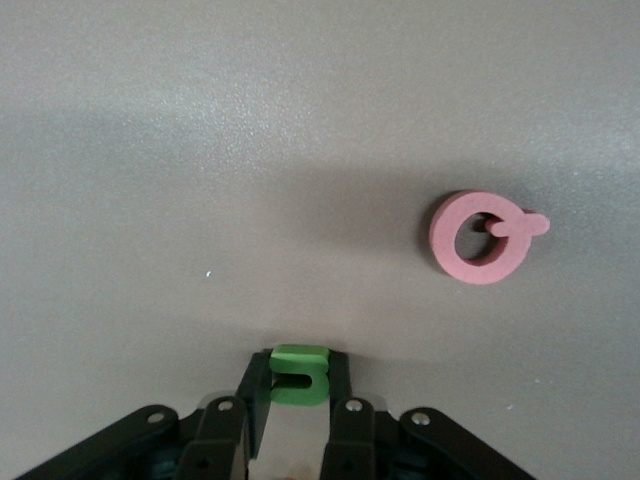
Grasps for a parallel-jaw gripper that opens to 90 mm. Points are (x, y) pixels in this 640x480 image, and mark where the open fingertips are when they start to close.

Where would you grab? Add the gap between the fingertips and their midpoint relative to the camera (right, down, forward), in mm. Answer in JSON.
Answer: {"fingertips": [[432, 295], [532, 168]], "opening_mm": 56, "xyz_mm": [56, -3, 138]}

